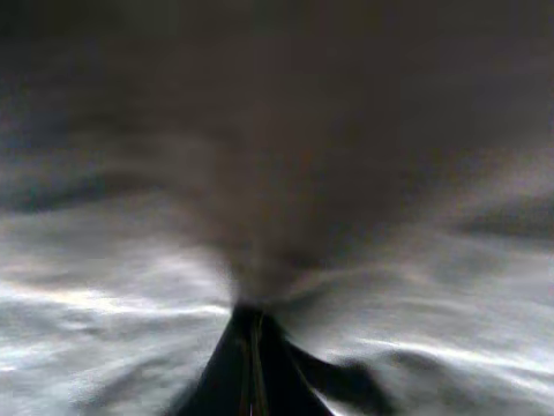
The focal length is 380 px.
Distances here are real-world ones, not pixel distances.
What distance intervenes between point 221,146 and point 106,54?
0.99 inches

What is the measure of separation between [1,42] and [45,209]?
0.042 meters

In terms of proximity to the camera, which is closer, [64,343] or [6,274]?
[6,274]

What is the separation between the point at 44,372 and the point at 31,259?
0.060 meters

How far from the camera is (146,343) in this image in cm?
12.0

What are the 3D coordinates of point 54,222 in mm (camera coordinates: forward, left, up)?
(88, 55, -4)

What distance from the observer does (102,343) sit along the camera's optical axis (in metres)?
0.122

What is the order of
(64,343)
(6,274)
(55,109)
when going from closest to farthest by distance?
(55,109) < (6,274) < (64,343)

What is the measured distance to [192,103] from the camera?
0.064m

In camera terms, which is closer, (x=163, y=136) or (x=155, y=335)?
(x=163, y=136)

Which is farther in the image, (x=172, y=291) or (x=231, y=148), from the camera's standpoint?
(x=172, y=291)

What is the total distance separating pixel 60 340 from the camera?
0.399 feet

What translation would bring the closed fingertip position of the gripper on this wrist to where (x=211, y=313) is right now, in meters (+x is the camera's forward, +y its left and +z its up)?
(0.016, 0.012, 0.003)

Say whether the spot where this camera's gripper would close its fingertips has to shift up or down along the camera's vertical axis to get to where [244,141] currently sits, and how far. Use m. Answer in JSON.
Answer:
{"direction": "up", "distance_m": 0.047}

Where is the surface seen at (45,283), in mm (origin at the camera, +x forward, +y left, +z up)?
(105, 68, -22)

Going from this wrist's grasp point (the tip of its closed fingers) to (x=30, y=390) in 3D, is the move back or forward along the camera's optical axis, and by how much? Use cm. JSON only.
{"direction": "forward", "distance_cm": 4.0}

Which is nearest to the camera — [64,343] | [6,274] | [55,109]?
[55,109]

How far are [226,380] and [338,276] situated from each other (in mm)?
44

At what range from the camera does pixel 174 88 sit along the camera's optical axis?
6.1 centimetres

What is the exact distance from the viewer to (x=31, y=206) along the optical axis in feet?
0.275

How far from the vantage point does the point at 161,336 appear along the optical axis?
0.118m

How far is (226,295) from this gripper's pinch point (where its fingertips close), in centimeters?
1.7

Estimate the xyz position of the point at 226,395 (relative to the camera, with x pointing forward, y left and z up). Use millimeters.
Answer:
(60, 8, -30)

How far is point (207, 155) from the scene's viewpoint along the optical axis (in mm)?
74

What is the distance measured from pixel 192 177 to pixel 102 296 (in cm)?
5.6

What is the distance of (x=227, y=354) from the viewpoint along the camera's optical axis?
0.241 ft

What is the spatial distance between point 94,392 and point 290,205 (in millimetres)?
114
